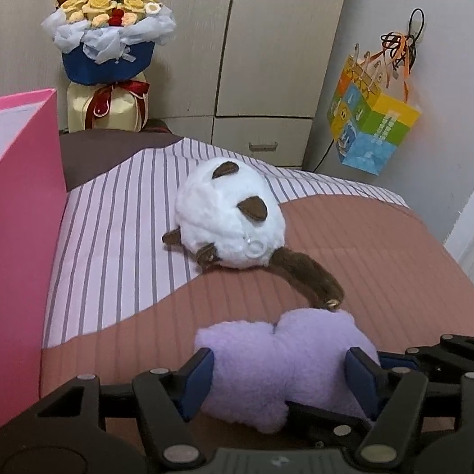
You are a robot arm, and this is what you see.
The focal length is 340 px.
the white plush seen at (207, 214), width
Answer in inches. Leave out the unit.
3.2

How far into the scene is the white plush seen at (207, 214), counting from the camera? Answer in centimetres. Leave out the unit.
21.0

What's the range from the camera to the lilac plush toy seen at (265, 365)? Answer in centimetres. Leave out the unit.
14.4

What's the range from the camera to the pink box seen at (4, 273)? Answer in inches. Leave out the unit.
4.7

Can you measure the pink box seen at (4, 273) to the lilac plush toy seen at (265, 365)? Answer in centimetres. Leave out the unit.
13.2

